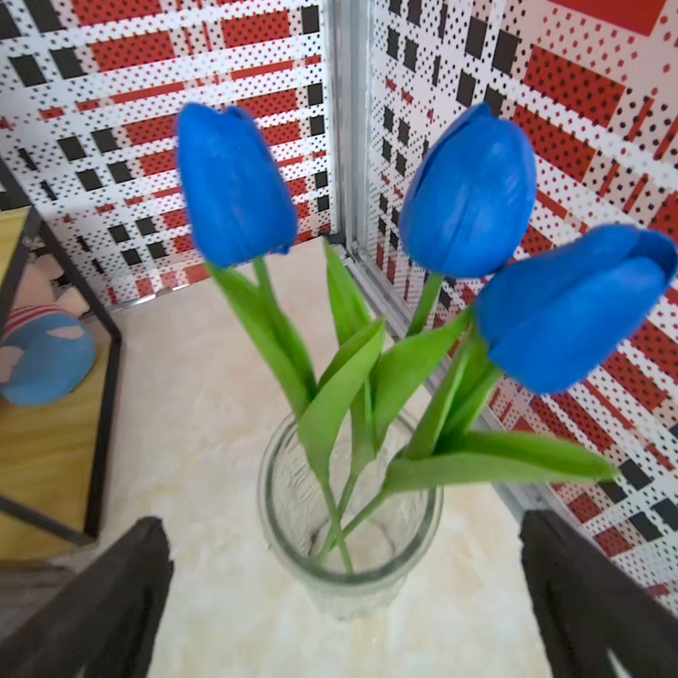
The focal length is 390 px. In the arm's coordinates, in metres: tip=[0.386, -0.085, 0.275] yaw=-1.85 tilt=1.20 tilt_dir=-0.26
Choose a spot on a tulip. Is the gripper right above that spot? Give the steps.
Tulip: at (559, 307)
Where the gripper would land: (351, 598)
Gap right in the image ≈ 0.049 m
Gap up in the image ≈ 0.035 m
Image right, in the arm's axes = (cos(yaw), sin(yaw)) = (cos(-1.85), sin(-1.85)) = (-0.276, -0.961)
Image up, in the arm's axes = (-sin(yaw), cos(yaw)) = (0.961, -0.276)
Move = gap right × image right + gap up × image up = 0.049 × (-0.276, -0.961) + 0.035 × (0.961, -0.276) = (0.020, -0.057) m
Goal = tip + move = (0.386, -0.085) + (0.020, -0.057) = (0.406, -0.142) m
Length of the move = √(0.020² + (-0.057)²) = 0.060 m
Lined up (within 0.02 m)? 0.060 ≥ 0.02, so no
